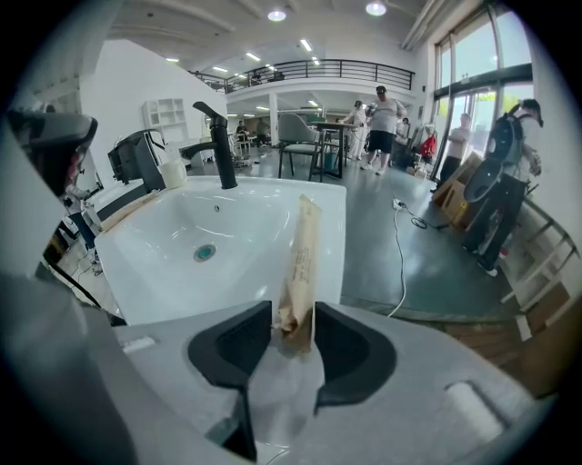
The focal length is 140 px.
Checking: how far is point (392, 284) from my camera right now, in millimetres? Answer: 631mm
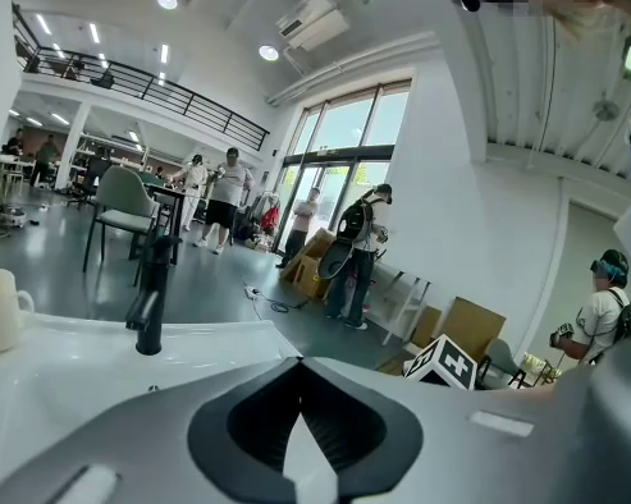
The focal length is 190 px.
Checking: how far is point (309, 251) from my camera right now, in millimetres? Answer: 2662mm
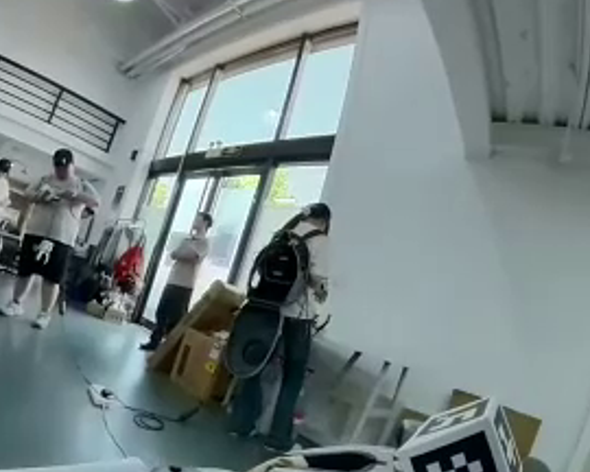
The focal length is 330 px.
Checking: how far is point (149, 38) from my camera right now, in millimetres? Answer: 6052mm
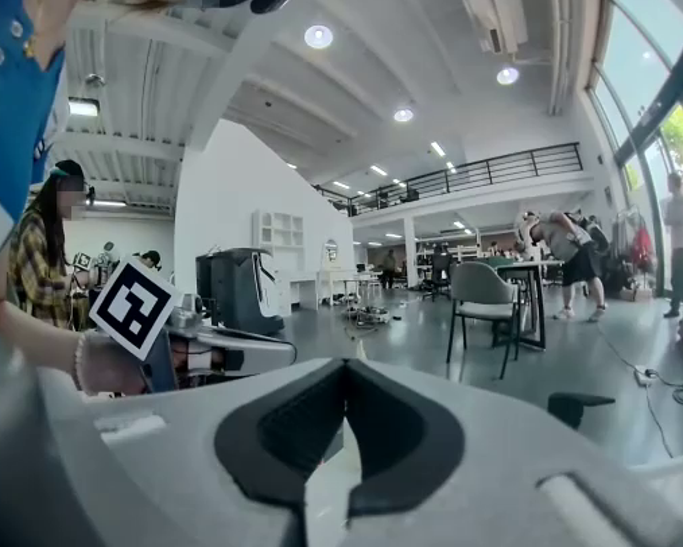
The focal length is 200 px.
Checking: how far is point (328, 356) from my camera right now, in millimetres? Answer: 1831mm
